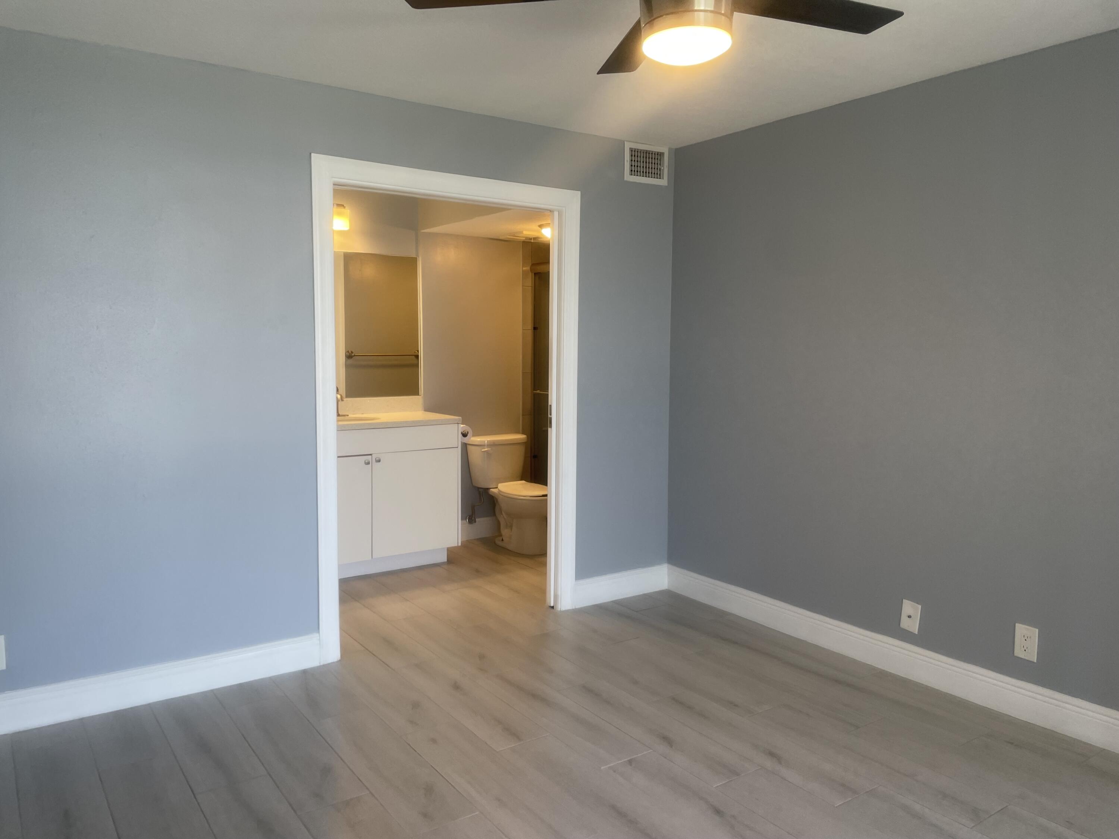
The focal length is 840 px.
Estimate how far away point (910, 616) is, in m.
3.502
